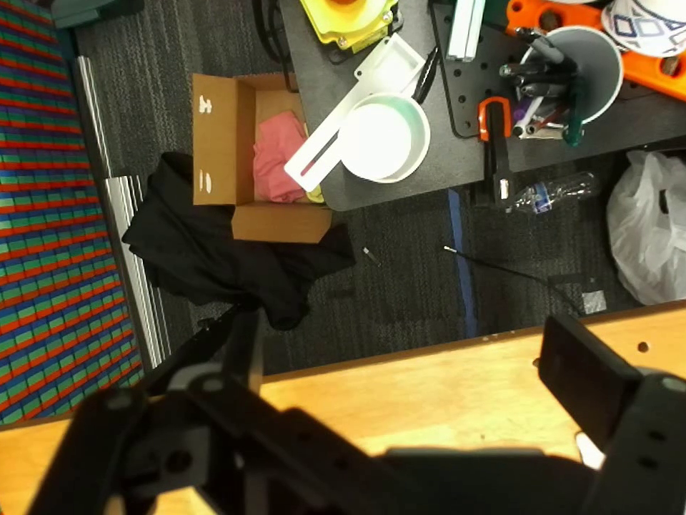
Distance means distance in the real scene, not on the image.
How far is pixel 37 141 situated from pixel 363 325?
908 mm

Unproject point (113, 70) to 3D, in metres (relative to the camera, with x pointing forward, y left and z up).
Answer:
(1.372, 0.618, 0.503)

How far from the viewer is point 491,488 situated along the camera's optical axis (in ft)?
0.29

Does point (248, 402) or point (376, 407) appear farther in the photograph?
point (376, 407)

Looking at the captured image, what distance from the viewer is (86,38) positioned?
1.37m

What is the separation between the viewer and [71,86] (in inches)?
49.54

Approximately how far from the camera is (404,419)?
1.573 ft

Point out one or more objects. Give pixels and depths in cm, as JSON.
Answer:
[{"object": "grey cup", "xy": [606, 68], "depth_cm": 45.0}, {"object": "cardboard box", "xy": [241, 161], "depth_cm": 122.2}, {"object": "white plastic bag", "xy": [667, 229], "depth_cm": 116.9}]

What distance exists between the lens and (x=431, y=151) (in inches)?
21.78

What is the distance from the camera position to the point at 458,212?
137.7 centimetres

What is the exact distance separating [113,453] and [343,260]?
128.5 centimetres

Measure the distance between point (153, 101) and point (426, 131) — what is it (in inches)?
42.64

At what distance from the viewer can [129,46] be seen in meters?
1.36

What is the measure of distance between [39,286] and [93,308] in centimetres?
18.7

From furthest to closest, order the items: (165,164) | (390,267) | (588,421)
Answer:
(390,267) → (165,164) → (588,421)

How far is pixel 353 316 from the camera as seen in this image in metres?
1.44

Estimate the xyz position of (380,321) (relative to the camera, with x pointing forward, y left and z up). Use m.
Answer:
(1.437, -0.100, -0.174)
